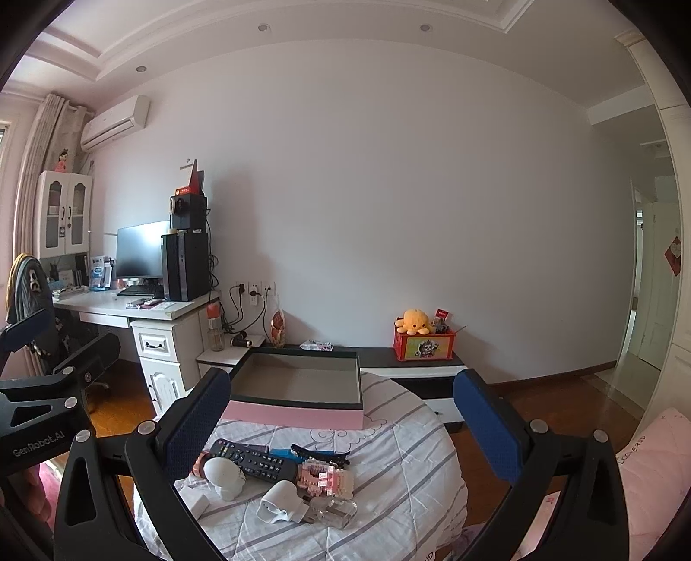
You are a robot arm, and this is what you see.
Is the distance from the camera to the spot at pixel (520, 372) smaller than the distance from the camera to the spot at pixel (318, 425)? Answer yes or no.
no
Say the depth of the spot at pixel (254, 286). In centimetres, please.
approximately 159 centimetres
Report the depth value at the spot at pixel (319, 191). In centimetres, please.
approximately 148 centimetres
What distance separates the spot at pixel (201, 439) from the camera? In centimetres, please.
approximately 8 centimetres
what depth is the spot at pixel (550, 376) at
In centimetres, please.
approximately 170 centimetres
is the spot at pixel (335, 206) further away than 68 centimetres from cam
Answer yes or no.
yes
